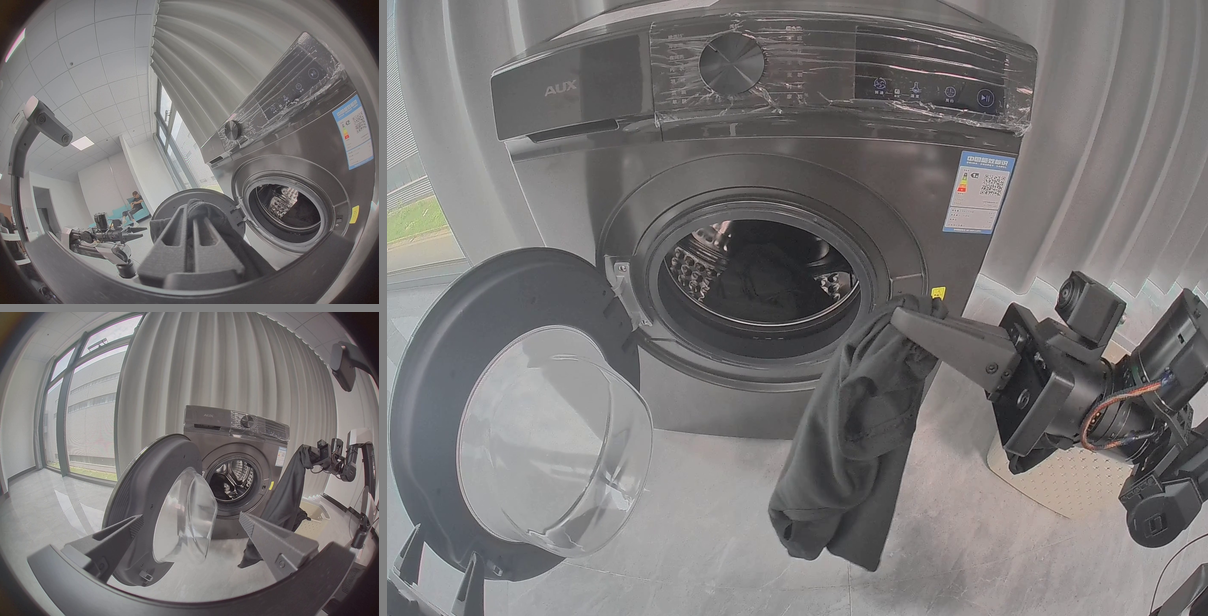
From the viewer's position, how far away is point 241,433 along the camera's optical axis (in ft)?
1.444

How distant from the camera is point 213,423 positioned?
0.434 metres

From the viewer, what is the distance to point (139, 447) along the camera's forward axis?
84.6cm

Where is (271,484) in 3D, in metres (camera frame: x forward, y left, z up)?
(0.501, -0.487, -0.122)

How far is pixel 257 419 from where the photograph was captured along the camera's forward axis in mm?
422

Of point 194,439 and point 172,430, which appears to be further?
point 172,430

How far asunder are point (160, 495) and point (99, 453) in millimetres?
1523

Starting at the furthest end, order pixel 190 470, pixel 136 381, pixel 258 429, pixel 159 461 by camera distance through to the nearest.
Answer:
pixel 136 381 > pixel 258 429 > pixel 190 470 > pixel 159 461

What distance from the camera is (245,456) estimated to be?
0.481m

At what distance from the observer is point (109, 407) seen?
925 millimetres

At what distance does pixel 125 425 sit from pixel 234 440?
2.981 feet

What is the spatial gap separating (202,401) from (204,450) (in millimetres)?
580

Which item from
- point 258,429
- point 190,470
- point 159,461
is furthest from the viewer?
point 258,429

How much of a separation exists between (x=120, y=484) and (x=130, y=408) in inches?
37.43

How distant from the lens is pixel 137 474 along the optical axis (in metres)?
0.135

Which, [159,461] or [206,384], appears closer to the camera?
[159,461]

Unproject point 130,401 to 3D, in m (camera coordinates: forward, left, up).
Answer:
(0.755, 0.536, 0.571)

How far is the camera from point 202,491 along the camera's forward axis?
0.350 metres

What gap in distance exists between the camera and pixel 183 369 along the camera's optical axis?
27.23 inches

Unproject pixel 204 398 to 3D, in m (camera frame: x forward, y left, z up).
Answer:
(0.795, -0.128, 0.569)

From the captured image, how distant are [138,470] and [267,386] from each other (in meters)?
1.311

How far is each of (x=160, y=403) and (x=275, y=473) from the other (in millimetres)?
973
